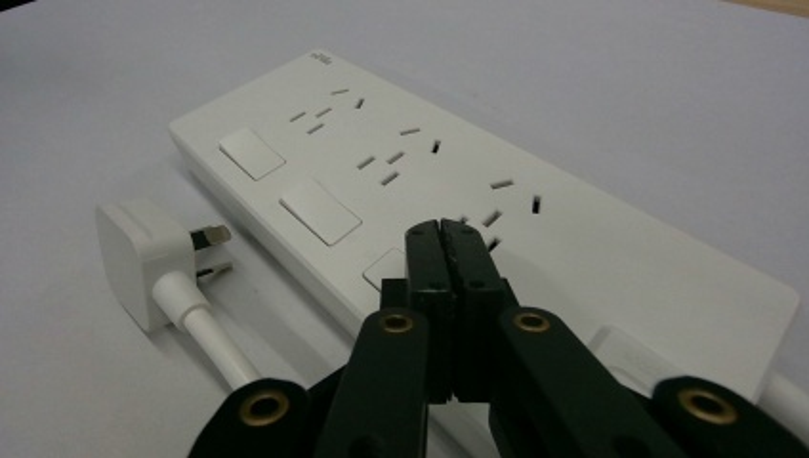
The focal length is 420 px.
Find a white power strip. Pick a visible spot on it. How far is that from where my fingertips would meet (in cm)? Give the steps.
Where the fingertips would meet: pixel (436, 260), depth ≈ 11.2 cm
White power strip: pixel (334, 161), depth ≈ 15.2 cm
Forward = object depth - fingertip depth = 15.2 - 11.2 = 4.0 cm
Right of the fingertips ≈ -3.4 cm
Down from the fingertips ≈ -3.3 cm
Distance = sqrt(forward^2 + right^2 + down^2) = sqrt(4.0^2 + (-3.4)^2 + (-3.3)^2) = 6.2 cm
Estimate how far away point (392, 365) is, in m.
0.061
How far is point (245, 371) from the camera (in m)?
0.104
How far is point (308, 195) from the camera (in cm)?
14.0
